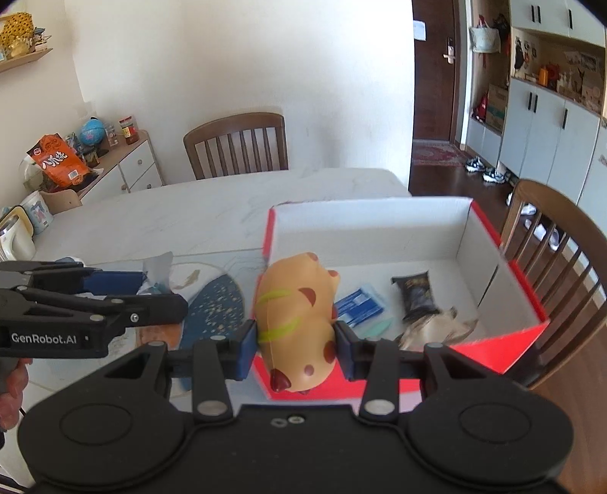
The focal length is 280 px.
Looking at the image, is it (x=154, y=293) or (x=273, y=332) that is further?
(x=154, y=293)

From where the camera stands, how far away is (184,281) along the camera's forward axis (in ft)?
1.405

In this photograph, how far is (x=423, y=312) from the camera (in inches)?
12.44

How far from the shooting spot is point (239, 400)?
0.275m

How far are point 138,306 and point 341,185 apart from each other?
0.533m

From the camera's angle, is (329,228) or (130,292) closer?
(130,292)

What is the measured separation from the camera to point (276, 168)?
1.309 meters

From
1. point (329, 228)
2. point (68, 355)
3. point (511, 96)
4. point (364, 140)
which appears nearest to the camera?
point (68, 355)

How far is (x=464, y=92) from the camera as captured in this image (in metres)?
2.248

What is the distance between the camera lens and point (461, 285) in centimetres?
36.6

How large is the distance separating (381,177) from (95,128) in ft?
4.395

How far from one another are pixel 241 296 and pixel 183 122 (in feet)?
3.768

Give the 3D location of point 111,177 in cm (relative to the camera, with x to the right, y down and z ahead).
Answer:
(-76.9, -28.8, 93.5)

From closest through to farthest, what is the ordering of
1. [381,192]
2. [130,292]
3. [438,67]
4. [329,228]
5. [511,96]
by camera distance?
1. [130,292]
2. [329,228]
3. [381,192]
4. [511,96]
5. [438,67]

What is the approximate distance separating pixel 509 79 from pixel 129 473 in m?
2.737

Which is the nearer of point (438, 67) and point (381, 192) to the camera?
point (381, 192)

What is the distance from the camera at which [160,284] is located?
165 mm

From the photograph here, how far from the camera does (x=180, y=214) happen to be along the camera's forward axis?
23.24 inches

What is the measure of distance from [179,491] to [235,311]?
357mm

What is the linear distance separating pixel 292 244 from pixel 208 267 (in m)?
0.154

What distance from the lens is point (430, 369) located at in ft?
0.236

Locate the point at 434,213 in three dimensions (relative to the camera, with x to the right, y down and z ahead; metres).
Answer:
(0.180, -0.047, 0.359)

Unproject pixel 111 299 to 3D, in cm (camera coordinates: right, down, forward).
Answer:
(-10.1, 2.7, 12.4)
